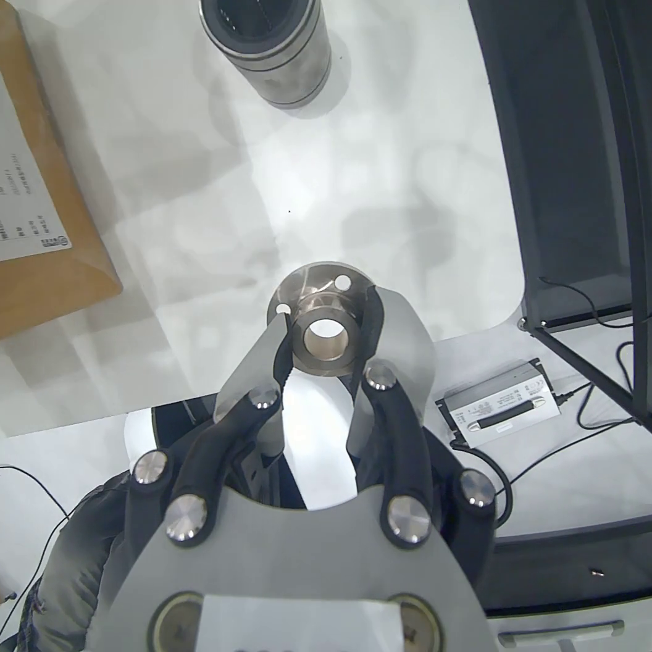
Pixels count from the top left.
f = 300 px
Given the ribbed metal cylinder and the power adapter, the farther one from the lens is the power adapter.
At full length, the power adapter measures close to 259 mm.
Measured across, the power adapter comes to 144 mm.
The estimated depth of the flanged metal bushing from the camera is 127 mm.
